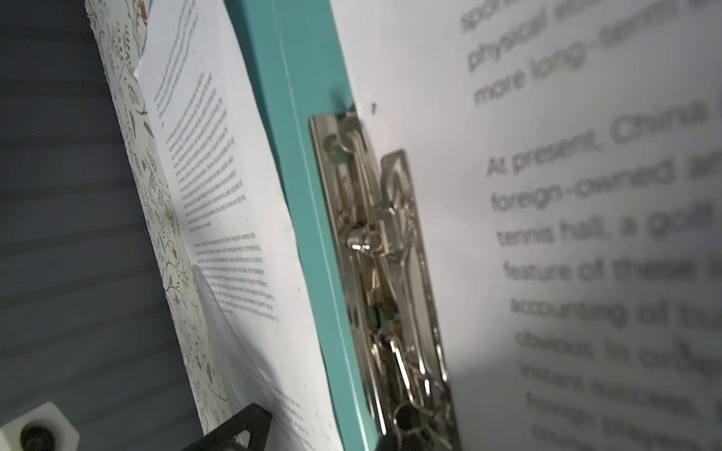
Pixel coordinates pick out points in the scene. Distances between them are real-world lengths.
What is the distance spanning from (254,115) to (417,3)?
82 mm

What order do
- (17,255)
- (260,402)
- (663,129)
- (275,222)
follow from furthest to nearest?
(17,255), (260,402), (275,222), (663,129)

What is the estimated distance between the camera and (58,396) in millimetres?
498

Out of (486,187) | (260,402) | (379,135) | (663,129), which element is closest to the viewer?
(663,129)

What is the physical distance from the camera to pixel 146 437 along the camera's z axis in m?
0.551

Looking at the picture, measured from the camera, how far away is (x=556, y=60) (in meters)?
0.047

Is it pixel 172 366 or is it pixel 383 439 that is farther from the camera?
pixel 172 366

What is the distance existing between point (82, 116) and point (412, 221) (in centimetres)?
58.6

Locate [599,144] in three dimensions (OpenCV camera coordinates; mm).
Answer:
(32, -10, 45)

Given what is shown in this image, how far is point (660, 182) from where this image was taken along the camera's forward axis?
0.040 metres

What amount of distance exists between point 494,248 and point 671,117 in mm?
30

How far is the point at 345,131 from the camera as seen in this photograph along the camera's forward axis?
87 millimetres

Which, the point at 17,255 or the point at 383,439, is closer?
the point at 383,439

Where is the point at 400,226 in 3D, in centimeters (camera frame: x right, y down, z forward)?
(0.9, 0.0, 8.0)

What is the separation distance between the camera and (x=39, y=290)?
0.491 m

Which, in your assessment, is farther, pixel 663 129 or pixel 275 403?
pixel 275 403

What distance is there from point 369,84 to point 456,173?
0.092ft

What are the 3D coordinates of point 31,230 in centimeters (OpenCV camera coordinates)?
(-39.7, 0.8, 48.7)

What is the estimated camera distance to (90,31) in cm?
52.5

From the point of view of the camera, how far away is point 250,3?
11.5 centimetres

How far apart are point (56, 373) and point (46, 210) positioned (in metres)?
0.196

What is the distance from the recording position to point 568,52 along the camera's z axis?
4.6 cm

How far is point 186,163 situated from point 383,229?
8.24 inches
